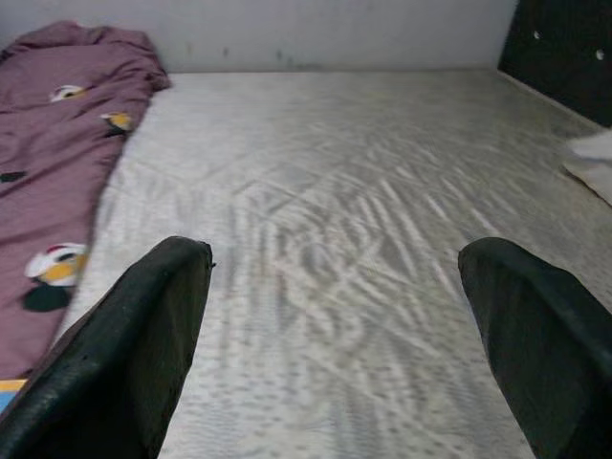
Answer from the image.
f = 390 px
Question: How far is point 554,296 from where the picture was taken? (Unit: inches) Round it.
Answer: 3 in

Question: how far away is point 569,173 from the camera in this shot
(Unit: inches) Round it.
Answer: 35 in

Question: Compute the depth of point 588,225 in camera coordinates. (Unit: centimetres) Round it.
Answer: 73 cm

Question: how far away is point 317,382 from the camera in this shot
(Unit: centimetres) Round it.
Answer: 46 cm

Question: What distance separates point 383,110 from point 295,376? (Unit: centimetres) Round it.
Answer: 86 cm

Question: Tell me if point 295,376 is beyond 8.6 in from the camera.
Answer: yes

